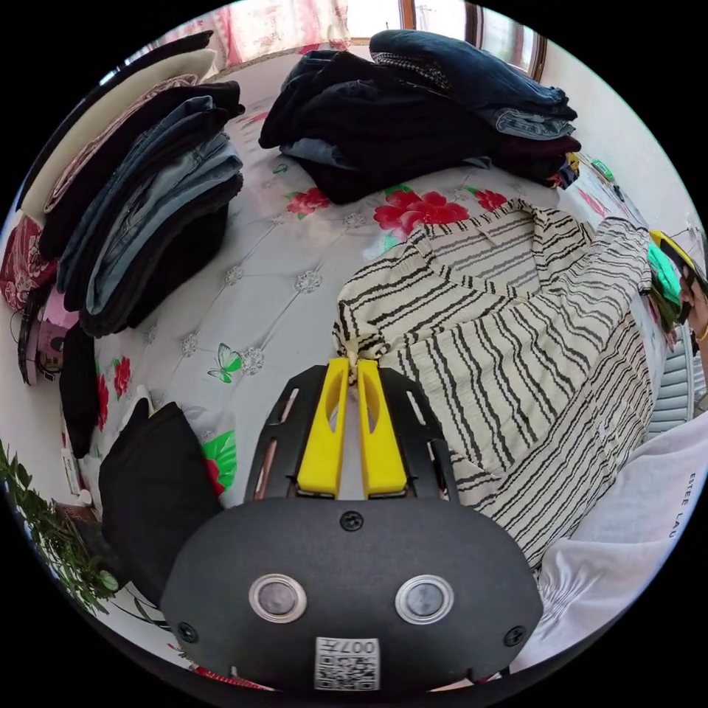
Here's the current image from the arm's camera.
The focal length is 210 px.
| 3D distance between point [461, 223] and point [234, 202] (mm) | 438 |
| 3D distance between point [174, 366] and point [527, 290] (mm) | 531 |
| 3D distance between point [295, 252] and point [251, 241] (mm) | 94 |
